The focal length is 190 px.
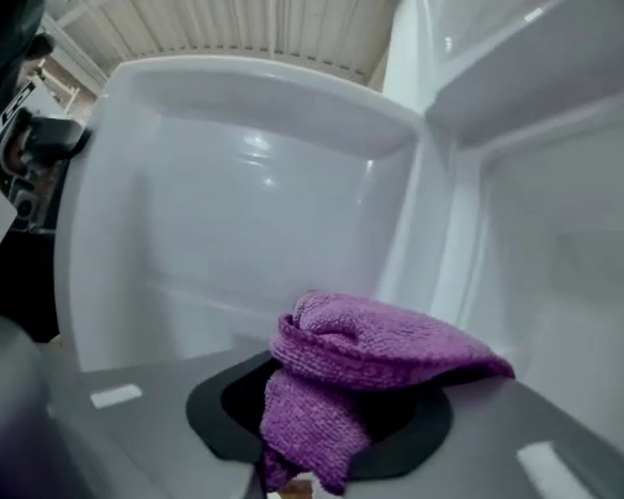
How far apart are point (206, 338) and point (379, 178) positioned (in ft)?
0.62

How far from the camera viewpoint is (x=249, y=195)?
0.14m

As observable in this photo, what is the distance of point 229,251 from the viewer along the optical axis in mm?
141

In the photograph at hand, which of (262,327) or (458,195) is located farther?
(262,327)

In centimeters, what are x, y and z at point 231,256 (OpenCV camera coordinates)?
(-6.4, 0.6, 14.2)

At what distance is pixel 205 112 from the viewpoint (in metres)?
0.13

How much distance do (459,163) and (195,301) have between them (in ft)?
0.75

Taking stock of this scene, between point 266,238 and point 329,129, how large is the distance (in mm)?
97

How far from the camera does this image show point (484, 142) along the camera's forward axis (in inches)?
3.35

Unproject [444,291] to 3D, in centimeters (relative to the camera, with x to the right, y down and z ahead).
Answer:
(8.3, 2.7, 9.9)

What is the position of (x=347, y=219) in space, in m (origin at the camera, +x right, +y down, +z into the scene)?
(0.027, -0.023, 0.139)

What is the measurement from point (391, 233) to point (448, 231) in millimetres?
38

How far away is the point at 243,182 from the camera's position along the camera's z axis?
13.9cm

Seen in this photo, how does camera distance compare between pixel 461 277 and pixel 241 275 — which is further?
pixel 241 275

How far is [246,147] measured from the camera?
0.451ft

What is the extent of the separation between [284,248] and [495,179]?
0.513 feet

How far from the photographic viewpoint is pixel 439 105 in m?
0.10

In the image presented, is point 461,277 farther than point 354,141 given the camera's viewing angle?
No

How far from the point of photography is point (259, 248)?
141mm

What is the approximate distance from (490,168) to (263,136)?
16.6 centimetres

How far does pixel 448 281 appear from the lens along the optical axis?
99 mm
